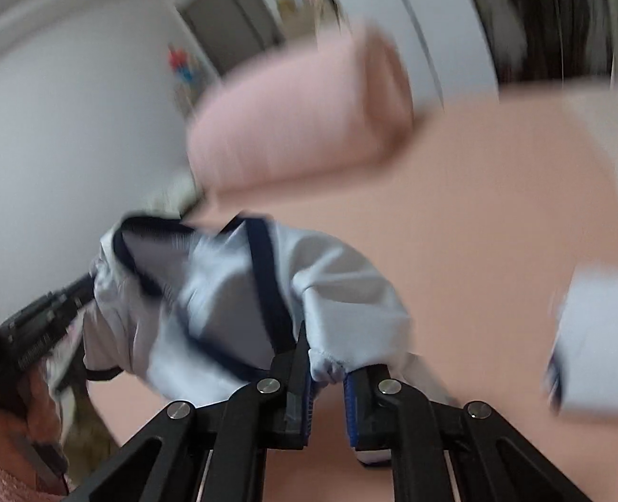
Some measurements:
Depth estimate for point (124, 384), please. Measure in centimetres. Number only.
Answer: 66.6
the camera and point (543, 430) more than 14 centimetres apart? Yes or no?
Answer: Yes.
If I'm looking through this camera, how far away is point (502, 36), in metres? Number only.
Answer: 1.180
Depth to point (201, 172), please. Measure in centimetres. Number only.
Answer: 109.2
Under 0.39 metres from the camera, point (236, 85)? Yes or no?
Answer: No.
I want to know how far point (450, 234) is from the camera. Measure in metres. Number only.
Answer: 0.494
